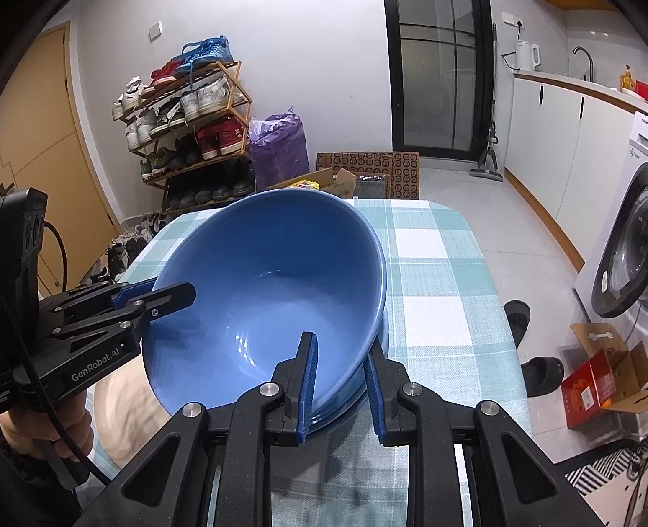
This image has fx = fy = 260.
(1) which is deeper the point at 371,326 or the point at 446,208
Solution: the point at 446,208
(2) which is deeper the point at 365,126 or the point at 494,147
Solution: the point at 494,147
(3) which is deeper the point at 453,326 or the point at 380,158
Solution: the point at 380,158
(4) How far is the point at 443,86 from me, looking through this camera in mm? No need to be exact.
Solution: 1320 millimetres
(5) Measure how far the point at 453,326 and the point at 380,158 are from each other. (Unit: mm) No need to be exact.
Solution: 1034 millimetres
